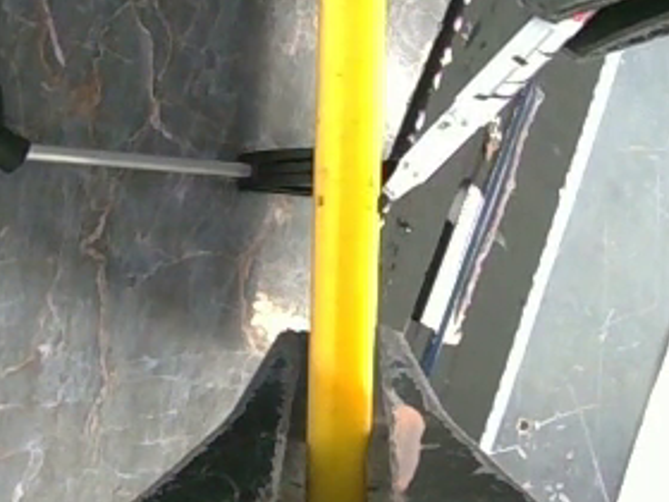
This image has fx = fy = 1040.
From where the picture was taken, point (63,147) is about 316 millimeters away.
Point (268,407) lies at a distance from point (91,5) of about 237 millimeters.
In this image, the depth of point (268,407) is roughly 113 millimeters.
